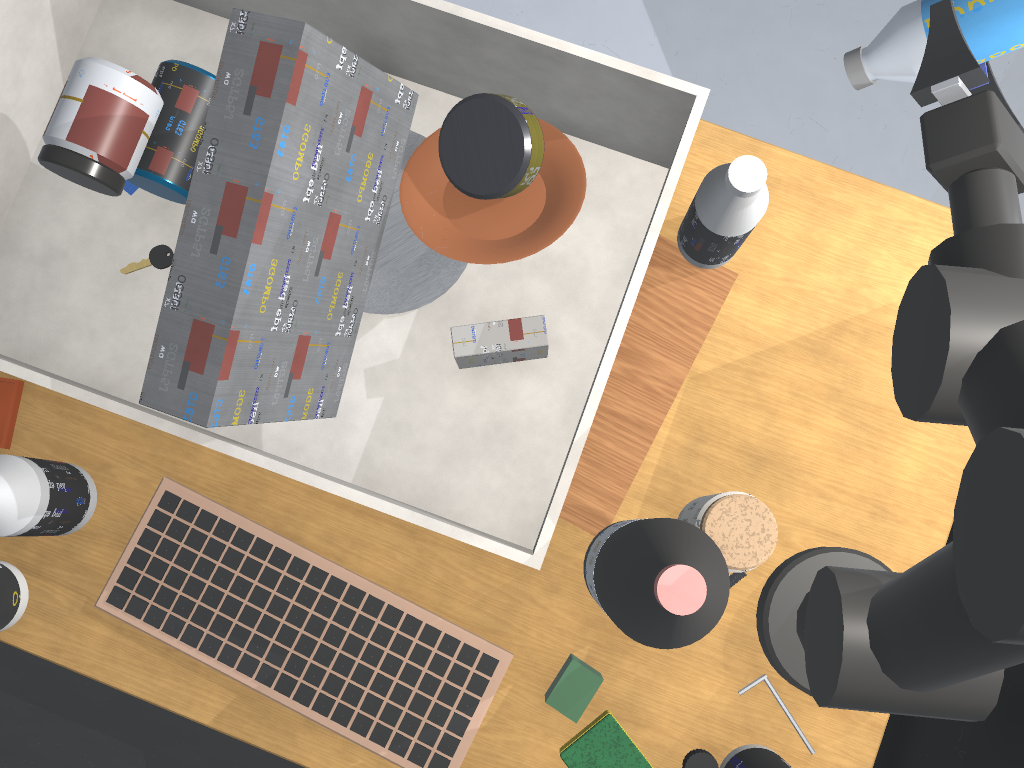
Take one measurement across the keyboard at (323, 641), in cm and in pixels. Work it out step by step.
Real size: about 35.6 cm
Opposite edges: (128, 542), (481, 722)
Size in the image = sqrt((481 - 128)^2 + (722 - 542)^2) = 396 px
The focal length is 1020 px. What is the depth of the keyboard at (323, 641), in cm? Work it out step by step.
Distance = focal length * real size / size in the image = 1020 * 35.6 / 396 = 91.7 cm
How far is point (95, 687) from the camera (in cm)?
109.5
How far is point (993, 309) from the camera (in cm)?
60.4
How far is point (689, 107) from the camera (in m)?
0.833
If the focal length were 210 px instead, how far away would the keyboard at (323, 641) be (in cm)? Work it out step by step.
Distance = focal length * real size / size in the image = 210 * 35.6 / 396 = 18.9 cm
